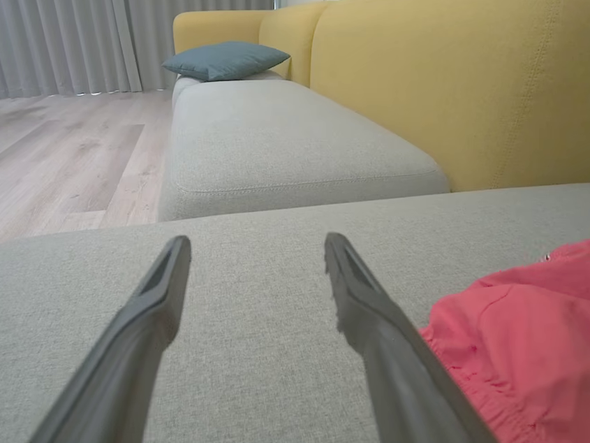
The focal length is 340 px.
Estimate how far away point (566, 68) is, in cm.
52.2
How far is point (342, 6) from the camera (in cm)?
125.5
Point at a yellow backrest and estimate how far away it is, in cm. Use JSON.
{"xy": [502, 65], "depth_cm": 57.2}
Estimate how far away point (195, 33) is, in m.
2.555
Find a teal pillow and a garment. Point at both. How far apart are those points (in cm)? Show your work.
Teal pillow: pixel (232, 59), depth ≈ 157.9 cm
Garment: pixel (564, 341), depth ≈ 16.7 cm
Difference across the image ≈ 83.3 cm
Depth difference = 157.9 − 16.7 = 141.2 cm
Distance = √(difference across the image² + depth difference²) = √(83.3² + 141.2²) = 163.9 cm
